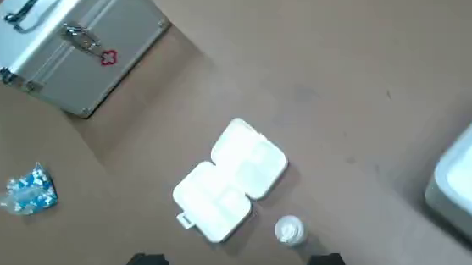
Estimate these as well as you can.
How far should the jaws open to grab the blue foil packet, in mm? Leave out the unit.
71
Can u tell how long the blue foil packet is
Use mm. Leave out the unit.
99
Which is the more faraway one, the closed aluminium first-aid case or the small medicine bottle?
closed aluminium first-aid case
